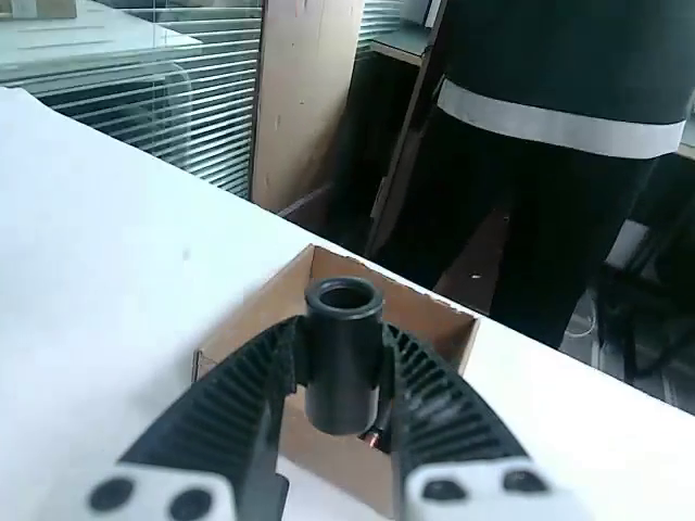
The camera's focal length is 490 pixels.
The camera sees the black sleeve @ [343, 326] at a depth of 5in.
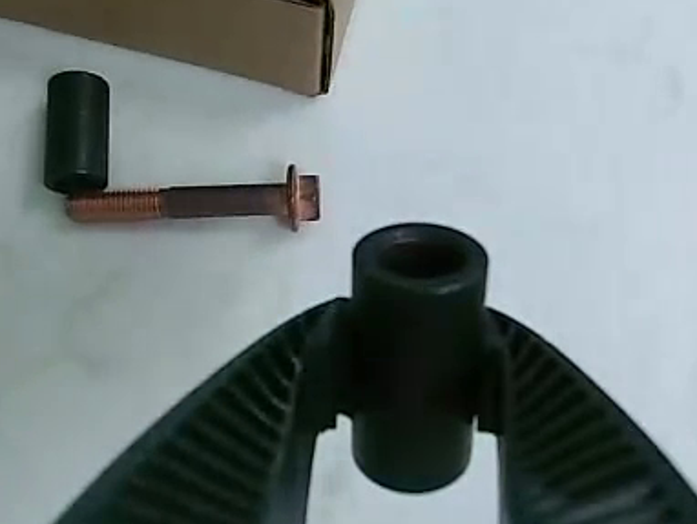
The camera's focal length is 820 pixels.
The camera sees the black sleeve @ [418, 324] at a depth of 5in.
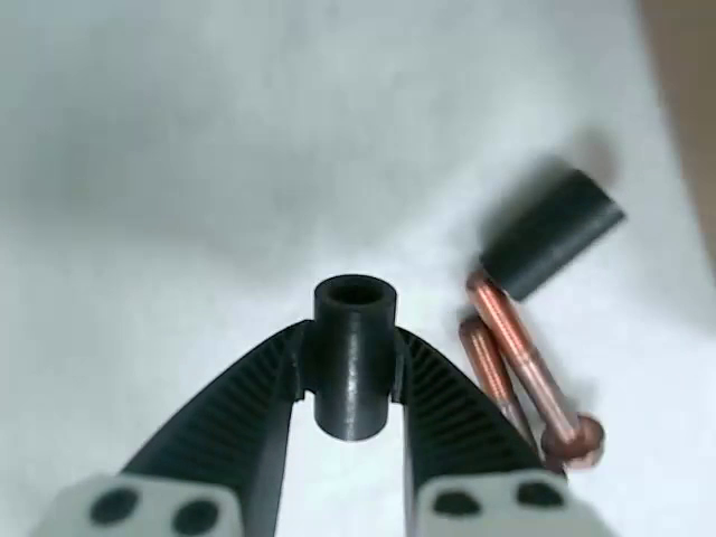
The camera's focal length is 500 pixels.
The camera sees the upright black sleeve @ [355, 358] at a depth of 5in.
